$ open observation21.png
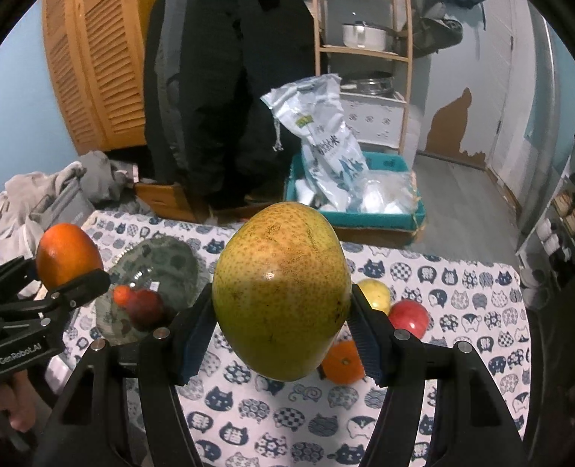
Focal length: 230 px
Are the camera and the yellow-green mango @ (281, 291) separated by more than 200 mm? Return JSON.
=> {"value": false}
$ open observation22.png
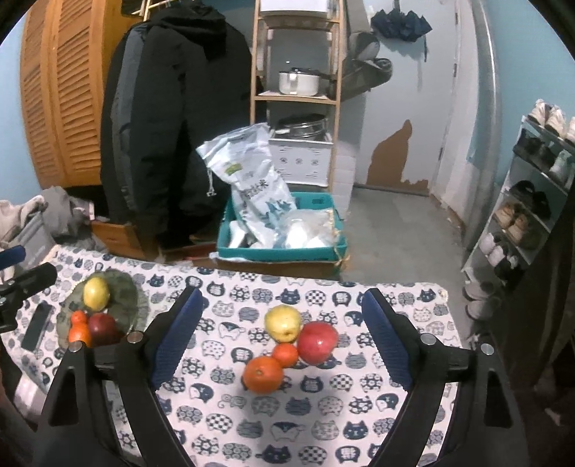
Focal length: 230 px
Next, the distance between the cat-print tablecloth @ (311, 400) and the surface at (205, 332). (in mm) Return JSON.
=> {"value_mm": 222}
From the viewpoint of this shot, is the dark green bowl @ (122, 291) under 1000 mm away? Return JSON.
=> {"value": true}
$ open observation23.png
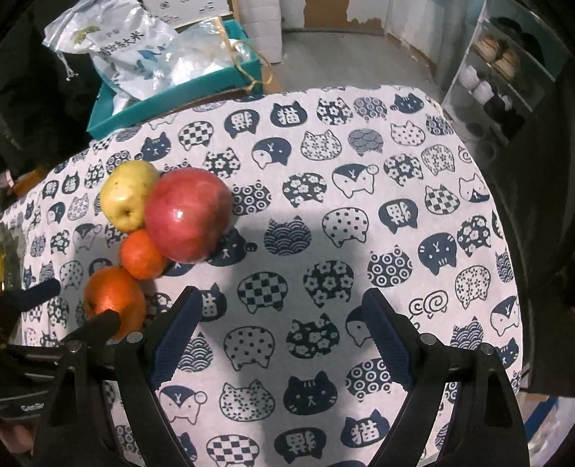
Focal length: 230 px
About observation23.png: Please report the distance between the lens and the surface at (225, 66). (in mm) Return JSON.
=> {"value_mm": 319}
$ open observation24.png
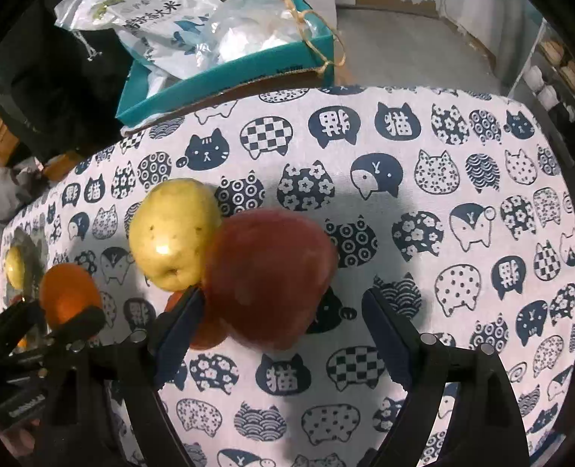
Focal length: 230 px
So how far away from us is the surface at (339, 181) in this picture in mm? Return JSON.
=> {"value_mm": 160}
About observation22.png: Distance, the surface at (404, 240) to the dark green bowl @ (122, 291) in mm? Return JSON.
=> {"value_mm": 1336}
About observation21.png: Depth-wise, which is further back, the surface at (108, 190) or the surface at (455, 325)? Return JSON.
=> {"value": "surface at (108, 190)"}
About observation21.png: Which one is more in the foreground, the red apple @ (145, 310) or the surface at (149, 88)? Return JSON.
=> {"value": "red apple @ (145, 310)"}
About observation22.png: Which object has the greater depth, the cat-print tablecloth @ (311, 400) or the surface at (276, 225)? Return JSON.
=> {"value": "surface at (276, 225)"}
